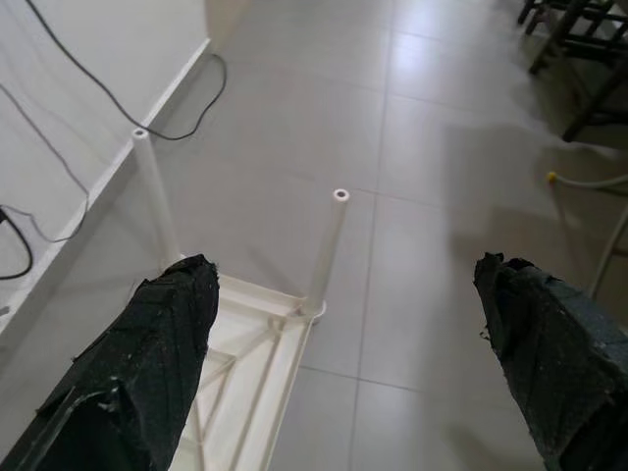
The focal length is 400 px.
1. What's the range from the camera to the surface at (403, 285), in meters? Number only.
0.973
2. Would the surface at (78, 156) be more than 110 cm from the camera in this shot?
no
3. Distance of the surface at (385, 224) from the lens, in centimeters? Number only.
107.8
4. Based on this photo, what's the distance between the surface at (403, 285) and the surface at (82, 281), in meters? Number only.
0.731
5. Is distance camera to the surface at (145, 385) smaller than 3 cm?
no
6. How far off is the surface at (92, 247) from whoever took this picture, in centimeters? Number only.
93.1
